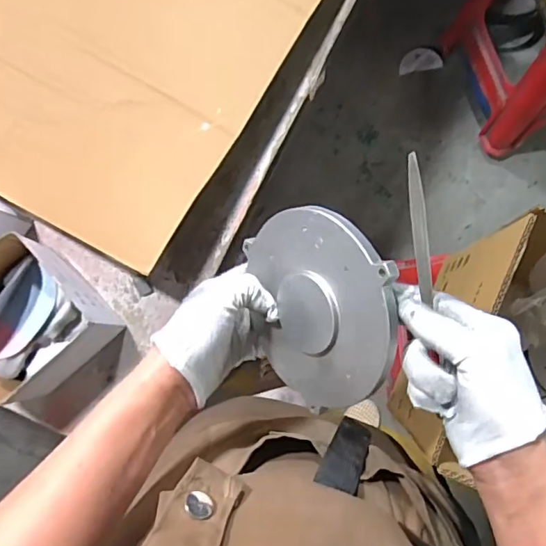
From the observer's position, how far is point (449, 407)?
30.6 cm

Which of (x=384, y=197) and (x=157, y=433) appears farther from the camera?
(x=384, y=197)

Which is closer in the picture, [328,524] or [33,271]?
[328,524]

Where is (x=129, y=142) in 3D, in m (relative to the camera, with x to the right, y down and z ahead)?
(-0.164, -0.152, 0.675)

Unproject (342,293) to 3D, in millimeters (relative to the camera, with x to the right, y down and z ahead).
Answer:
(48, 14, 339)

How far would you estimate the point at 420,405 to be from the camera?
1.041 ft

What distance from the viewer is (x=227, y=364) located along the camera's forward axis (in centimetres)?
40.5

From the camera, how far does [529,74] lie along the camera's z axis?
45.30 inches

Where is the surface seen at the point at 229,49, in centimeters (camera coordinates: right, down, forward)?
(-4.5, -26.4, 66.5)

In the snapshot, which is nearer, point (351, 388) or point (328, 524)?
point (328, 524)

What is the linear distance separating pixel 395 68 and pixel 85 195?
116.1cm

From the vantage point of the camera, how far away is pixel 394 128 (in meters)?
1.454

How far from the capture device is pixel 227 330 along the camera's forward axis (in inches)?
14.55

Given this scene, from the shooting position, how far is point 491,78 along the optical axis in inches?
50.06

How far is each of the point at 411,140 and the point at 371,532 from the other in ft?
4.455

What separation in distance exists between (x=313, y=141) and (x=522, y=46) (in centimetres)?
69.6

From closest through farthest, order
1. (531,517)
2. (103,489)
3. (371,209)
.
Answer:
(531,517), (103,489), (371,209)

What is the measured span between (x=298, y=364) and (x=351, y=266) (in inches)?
3.92

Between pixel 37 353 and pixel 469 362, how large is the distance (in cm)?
50.0

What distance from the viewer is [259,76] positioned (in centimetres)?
65.2

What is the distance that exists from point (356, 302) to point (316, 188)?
1197 millimetres

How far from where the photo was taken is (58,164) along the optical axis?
69.3cm

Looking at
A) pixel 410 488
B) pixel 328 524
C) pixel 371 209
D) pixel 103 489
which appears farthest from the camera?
pixel 371 209
